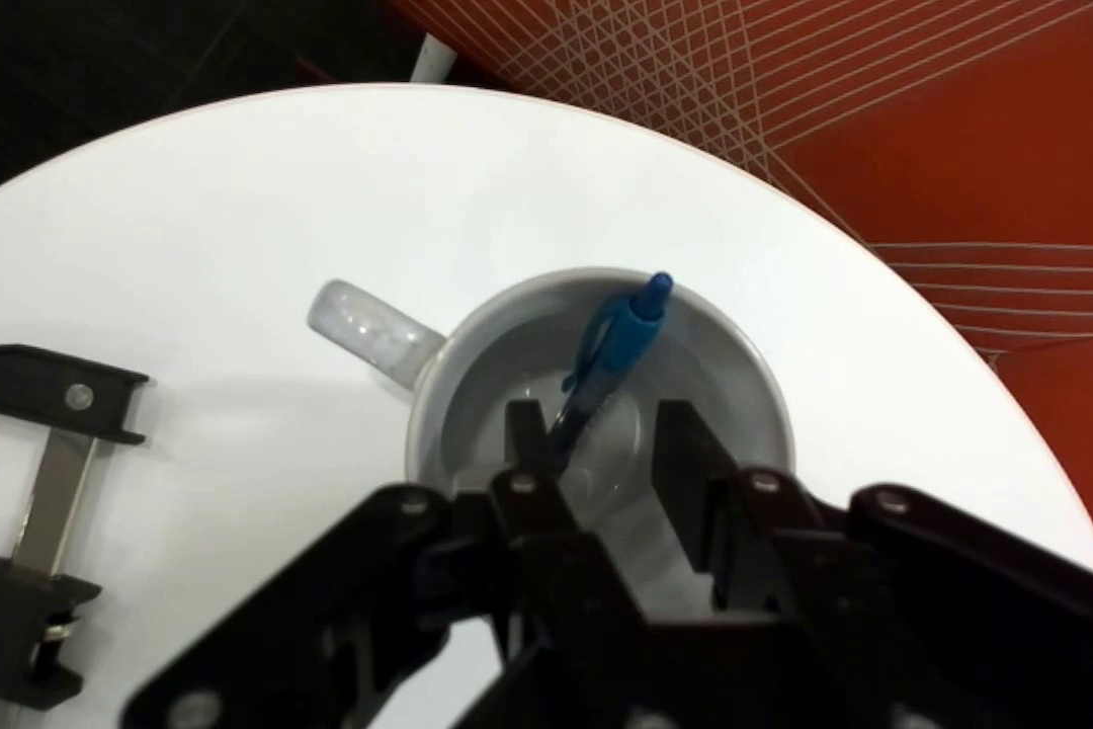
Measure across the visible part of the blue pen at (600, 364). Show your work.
Actual span ~ 1.4 cm
Edge pixels: (578, 349), (623, 379)
Apparent span = sqrt((623 - 578)**2 + (379 - 349)**2) = 54 px
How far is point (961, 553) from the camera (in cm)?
10.6
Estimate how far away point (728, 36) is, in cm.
59.5
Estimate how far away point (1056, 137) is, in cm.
59.9
